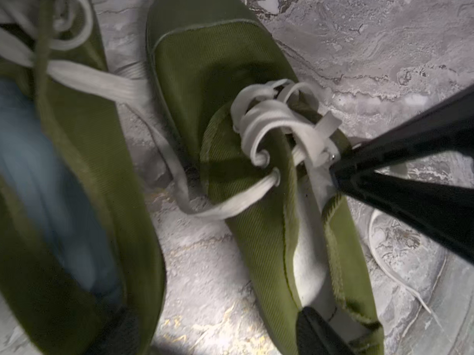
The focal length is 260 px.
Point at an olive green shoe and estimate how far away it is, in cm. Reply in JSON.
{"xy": [246, 120], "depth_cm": 13.6}
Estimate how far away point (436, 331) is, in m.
0.23
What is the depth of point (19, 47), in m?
0.09
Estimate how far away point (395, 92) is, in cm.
26.0
